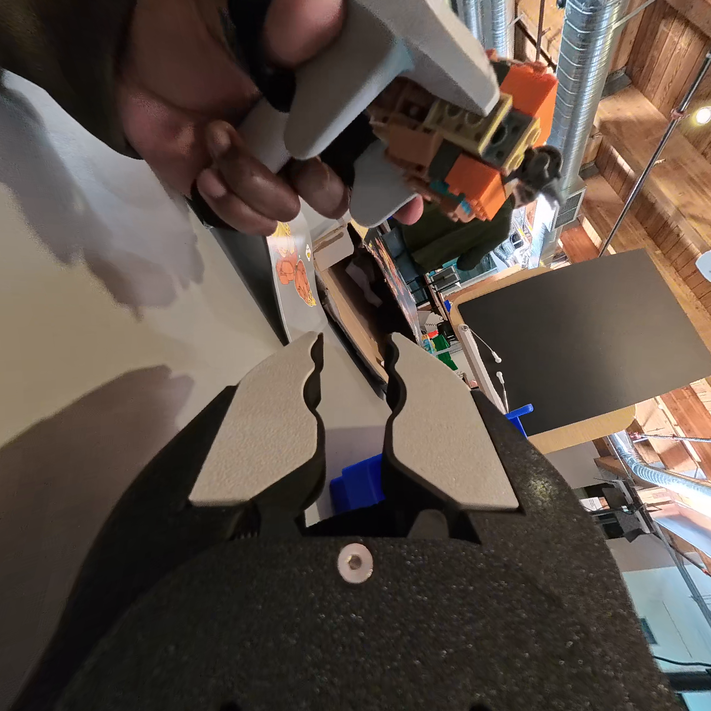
the spot at (650, 296) depth beyond the spot at (425, 353) ... 0.490 metres.
the picture booklet near (296, 277) depth beyond the blue bin near (357, 484) ... 0.078 metres.
the spot at (692, 637) depth beyond the spot at (147, 260) ... 4.617 metres.
the open cardboard box near (354, 307) depth beyond the spot at (33, 577) ... 0.428 metres.
range the picture booklet near (296, 277) to the blue bin near (357, 484) ... 0.214 metres.
the spot at (704, 288) or the spot at (670, 184) nearer camera ... The spot at (670, 184).
